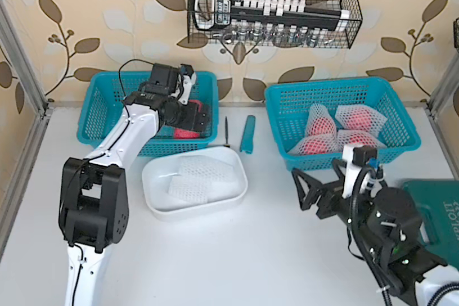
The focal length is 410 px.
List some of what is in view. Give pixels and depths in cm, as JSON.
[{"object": "teal knife sheath", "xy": [246, 145], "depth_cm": 114.0}, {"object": "black white tool set", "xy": [214, 7], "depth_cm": 85.1}]
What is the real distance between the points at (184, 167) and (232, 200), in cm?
13.9
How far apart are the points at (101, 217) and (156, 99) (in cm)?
26.3
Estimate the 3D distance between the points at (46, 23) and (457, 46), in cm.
97.7
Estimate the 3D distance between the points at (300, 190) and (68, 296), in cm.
42.9
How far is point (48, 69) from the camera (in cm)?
117.1
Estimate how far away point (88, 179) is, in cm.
65.4
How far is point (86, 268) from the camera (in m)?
0.64
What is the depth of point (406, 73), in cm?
118.4
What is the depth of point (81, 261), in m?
0.64
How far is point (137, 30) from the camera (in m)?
1.07
